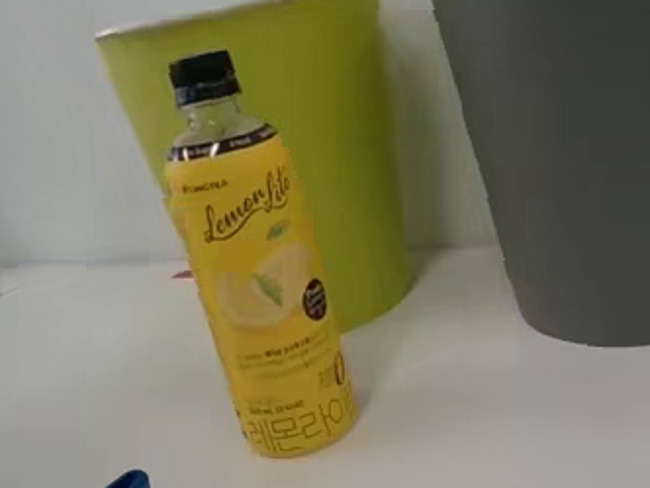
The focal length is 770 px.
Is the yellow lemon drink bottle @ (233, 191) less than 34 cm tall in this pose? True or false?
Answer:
true
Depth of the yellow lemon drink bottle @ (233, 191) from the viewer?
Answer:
about 35.3 cm
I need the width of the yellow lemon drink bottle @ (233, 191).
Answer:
about 6.1 cm
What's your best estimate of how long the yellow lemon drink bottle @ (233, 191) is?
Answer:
about 20.6 cm
